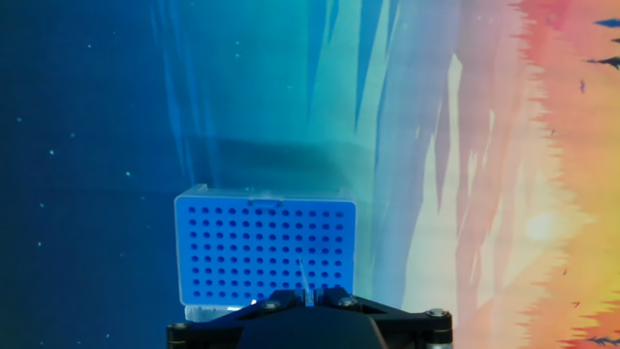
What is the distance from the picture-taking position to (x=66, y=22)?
0.991 feet

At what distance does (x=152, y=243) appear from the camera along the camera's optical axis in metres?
0.339

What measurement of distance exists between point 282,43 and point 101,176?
6.59 inches

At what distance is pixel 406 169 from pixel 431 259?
72 mm

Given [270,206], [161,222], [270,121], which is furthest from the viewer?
[161,222]

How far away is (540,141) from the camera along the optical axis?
0.303 meters

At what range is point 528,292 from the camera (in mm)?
331

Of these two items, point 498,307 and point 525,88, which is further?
point 498,307

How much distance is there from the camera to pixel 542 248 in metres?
0.322

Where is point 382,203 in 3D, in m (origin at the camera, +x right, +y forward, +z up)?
(0.050, 0.320, -0.016)

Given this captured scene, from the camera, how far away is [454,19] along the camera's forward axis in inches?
11.31

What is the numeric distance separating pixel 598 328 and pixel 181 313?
12.80 inches

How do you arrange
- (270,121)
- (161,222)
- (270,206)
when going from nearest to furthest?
1. (270,206)
2. (270,121)
3. (161,222)

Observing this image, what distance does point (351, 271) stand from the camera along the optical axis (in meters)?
0.300

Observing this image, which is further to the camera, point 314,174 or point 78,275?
point 78,275

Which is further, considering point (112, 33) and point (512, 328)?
point (512, 328)

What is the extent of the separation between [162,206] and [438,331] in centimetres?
25.4

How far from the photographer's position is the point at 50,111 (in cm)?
31.8

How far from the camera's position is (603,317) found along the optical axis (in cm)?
33.3

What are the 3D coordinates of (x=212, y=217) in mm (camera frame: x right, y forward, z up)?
(-68, 294, -25)

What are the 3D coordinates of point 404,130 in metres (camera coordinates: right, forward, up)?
(0.063, 0.306, 0.035)

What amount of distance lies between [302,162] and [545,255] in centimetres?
19.1

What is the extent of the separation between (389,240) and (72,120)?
0.816 ft
